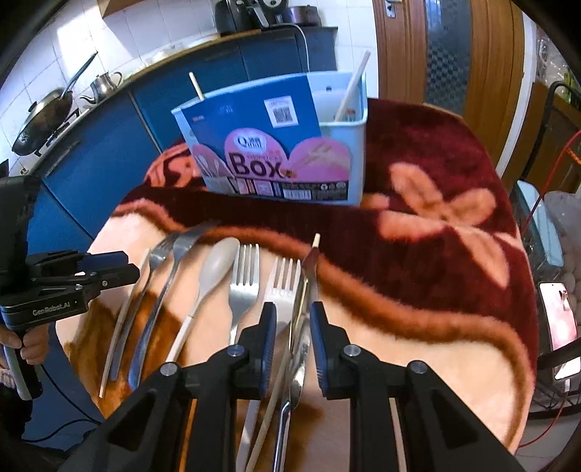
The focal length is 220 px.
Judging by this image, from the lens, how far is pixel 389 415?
0.046 m

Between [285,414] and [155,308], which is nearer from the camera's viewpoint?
[285,414]

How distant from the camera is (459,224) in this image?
0.585 feet

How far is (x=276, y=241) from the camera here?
189 mm

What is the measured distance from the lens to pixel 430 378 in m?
0.058

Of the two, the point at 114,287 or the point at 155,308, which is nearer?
the point at 114,287

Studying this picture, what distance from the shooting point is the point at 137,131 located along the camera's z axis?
0.509 metres

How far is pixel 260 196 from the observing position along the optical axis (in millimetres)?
223

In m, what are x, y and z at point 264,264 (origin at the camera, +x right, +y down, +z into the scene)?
(-0.021, 0.010, 0.178)

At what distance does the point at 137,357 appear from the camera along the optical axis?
0.146 m

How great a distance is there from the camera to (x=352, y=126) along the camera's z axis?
145 mm

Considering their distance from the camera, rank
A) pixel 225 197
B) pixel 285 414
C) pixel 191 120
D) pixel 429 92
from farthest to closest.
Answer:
pixel 429 92 → pixel 225 197 → pixel 191 120 → pixel 285 414

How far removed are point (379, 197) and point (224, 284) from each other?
17.7 centimetres

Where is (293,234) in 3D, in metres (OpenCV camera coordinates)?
(0.002, -0.015, 0.191)

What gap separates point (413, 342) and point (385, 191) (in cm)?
16.2

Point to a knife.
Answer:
(301,326)

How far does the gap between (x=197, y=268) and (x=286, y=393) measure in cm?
13.0

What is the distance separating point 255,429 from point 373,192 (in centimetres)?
24.2
